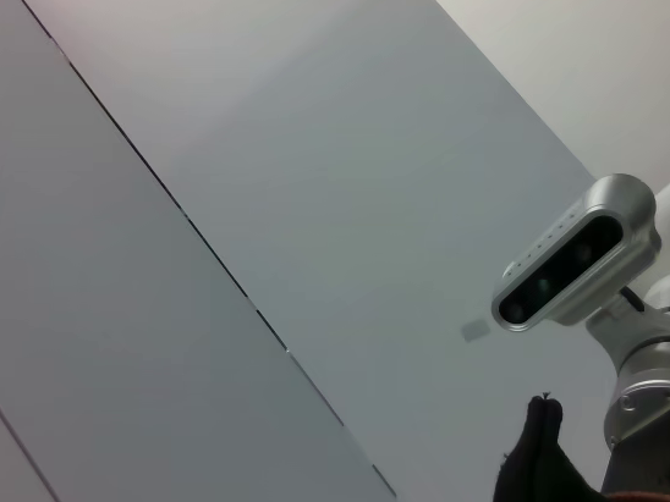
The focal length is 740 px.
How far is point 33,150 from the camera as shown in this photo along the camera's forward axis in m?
0.790

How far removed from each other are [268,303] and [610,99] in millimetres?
480

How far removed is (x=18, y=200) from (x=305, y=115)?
33.8cm

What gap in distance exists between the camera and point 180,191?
935 mm

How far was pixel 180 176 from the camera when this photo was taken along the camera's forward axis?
0.936 meters

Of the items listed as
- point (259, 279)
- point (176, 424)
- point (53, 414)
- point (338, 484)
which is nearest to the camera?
point (53, 414)

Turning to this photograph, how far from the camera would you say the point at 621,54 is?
905 mm

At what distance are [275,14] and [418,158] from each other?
248 millimetres

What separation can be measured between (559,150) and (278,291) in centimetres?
35.9

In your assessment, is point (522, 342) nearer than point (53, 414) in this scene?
No

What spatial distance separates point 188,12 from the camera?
93.1cm

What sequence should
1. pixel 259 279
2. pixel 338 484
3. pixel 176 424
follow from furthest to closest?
pixel 259 279
pixel 338 484
pixel 176 424

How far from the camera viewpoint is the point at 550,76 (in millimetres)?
932

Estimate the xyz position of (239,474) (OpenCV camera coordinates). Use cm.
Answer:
(-9.1, 21.2, 70.1)

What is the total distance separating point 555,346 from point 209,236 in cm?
42.7

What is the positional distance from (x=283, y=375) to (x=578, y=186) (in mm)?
389

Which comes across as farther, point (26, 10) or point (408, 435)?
point (26, 10)

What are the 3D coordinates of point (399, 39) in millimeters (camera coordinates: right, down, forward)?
(73, -240, 856)

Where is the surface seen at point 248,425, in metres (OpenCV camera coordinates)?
(-0.088, 0.179, 0.757)

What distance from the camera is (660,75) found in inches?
35.19

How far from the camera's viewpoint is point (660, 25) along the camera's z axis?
0.891m

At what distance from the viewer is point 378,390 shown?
87.0 centimetres

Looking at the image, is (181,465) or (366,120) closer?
(181,465)
